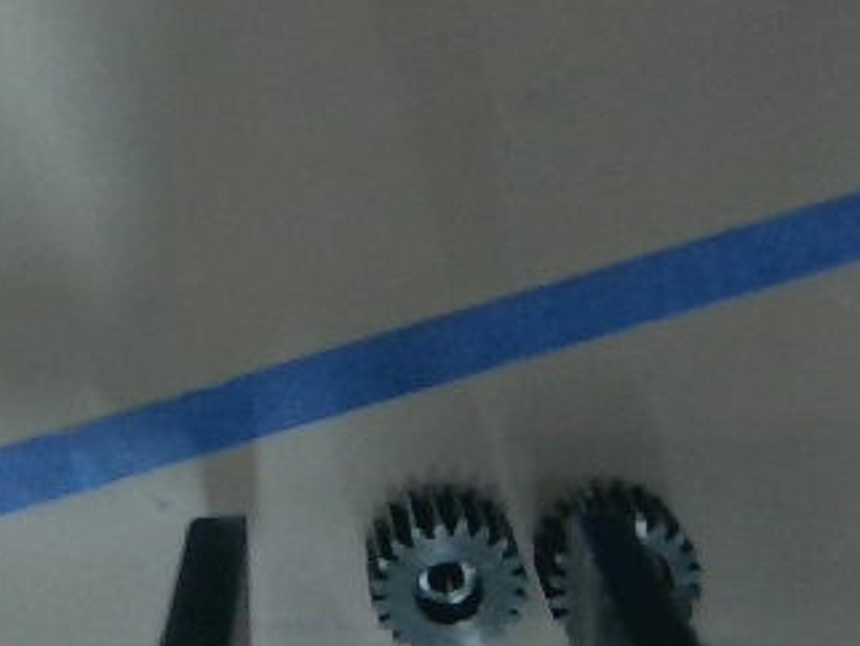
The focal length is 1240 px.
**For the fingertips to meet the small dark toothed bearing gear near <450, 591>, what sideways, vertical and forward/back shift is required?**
0.007m right, 0.009m down and 0.017m forward

